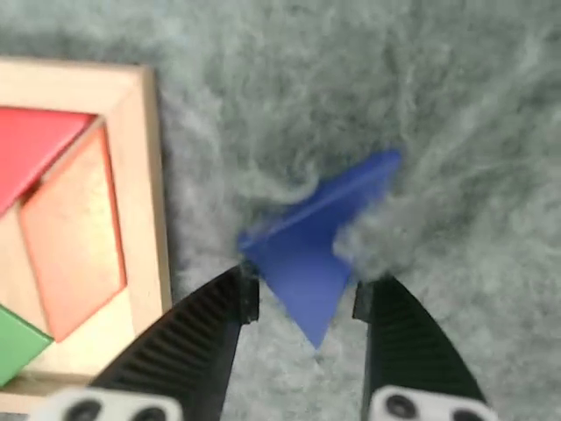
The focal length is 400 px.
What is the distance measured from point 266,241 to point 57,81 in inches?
2.56

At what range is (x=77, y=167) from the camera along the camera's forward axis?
0.101 m

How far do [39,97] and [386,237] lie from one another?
98 mm

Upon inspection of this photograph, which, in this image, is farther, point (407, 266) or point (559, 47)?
point (407, 266)

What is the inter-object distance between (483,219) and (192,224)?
3.34 inches

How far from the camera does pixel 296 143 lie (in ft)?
0.353

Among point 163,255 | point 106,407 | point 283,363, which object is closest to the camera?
point 106,407

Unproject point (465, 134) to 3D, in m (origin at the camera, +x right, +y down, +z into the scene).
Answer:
(0.050, -0.019, 0.105)

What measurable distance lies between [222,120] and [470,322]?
103mm

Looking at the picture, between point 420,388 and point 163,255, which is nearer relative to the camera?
point 420,388

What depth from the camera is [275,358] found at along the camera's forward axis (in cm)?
14.2

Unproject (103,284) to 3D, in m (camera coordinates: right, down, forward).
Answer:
(-0.051, 0.023, 0.117)

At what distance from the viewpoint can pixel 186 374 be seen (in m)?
0.083

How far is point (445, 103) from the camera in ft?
0.334

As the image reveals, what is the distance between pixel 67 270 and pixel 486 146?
0.121 metres

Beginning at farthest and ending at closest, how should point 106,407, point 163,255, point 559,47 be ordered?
point 163,255
point 559,47
point 106,407

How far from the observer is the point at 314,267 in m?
0.113

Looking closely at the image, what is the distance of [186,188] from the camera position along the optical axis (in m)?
0.114

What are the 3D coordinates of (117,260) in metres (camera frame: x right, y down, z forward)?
(-0.045, 0.015, 0.113)

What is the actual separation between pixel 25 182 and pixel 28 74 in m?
0.027

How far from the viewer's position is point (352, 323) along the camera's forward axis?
0.134 meters

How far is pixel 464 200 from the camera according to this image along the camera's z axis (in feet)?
0.371

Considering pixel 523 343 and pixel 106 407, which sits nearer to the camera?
pixel 106 407
